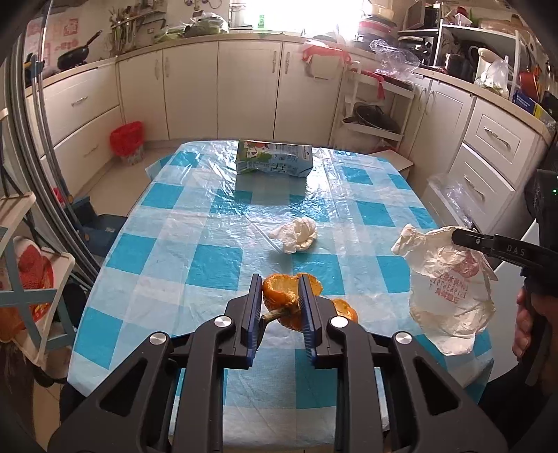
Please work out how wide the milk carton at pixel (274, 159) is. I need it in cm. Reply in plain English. From the image, the width of the milk carton at pixel (274, 159) is estimated at 5 centimeters.
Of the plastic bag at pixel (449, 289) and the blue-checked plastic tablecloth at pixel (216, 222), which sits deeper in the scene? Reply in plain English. Ranking the plastic bag at pixel (449, 289) and the blue-checked plastic tablecloth at pixel (216, 222) by depth, the farther comes out as the blue-checked plastic tablecloth.
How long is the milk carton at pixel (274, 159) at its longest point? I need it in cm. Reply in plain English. The longest side of the milk carton at pixel (274, 159) is approximately 12 centimeters.
